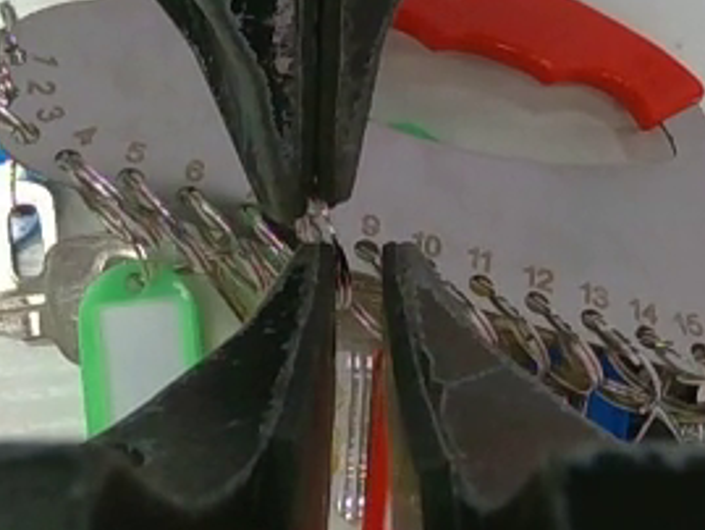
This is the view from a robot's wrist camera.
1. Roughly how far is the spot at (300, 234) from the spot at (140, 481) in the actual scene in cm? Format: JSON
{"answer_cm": 13.0}
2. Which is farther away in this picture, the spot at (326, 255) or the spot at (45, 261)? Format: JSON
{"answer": "spot at (45, 261)"}
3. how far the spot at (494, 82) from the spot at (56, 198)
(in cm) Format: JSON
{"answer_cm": 9.3}
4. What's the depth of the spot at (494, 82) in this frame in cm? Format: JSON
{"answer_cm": 21.5}
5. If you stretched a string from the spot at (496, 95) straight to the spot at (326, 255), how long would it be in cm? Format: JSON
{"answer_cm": 8.9}
